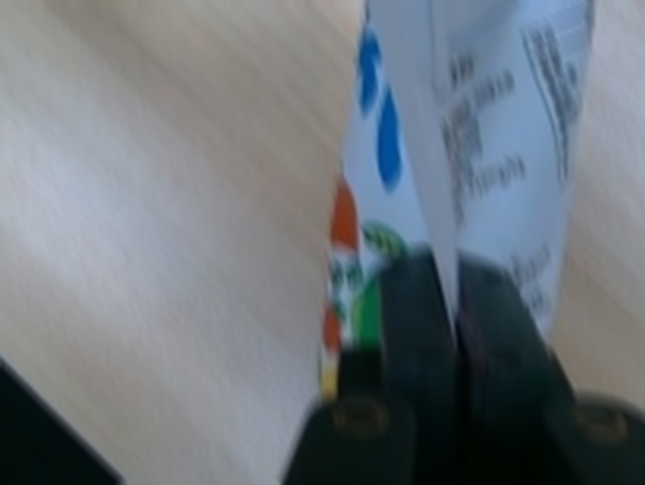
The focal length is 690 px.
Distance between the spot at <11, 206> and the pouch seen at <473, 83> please 172 mm.
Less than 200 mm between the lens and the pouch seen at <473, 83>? Yes.
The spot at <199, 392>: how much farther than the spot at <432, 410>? 138 mm.
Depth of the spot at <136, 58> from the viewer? 226 mm.
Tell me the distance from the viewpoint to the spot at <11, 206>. 230 mm.
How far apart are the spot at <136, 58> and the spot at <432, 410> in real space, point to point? 180 mm.
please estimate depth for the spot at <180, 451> 217 mm.
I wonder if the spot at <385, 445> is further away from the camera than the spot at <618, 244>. No.
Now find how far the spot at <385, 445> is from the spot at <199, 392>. 158 mm.
